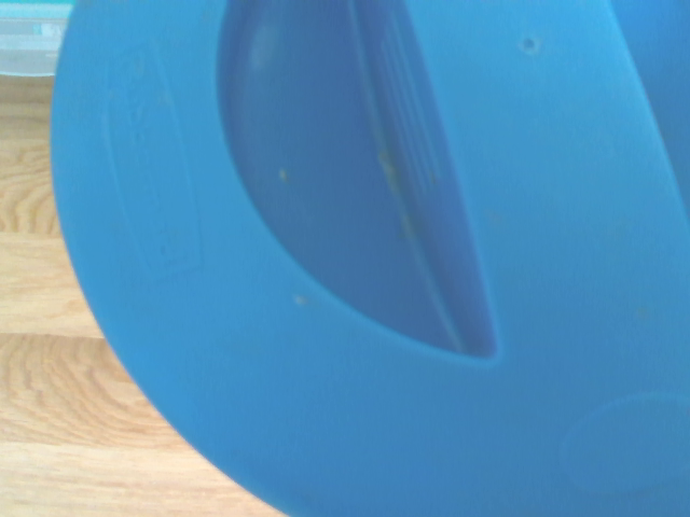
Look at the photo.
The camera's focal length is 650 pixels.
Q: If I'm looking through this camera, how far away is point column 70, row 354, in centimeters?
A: About 32.0 cm.
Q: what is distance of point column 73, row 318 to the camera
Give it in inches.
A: About 12.8 in.
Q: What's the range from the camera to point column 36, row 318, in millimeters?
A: About 324 mm.
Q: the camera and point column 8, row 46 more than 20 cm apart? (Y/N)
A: Y.
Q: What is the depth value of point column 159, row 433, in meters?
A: About 0.315 m.
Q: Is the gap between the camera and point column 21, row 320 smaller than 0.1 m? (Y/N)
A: N.
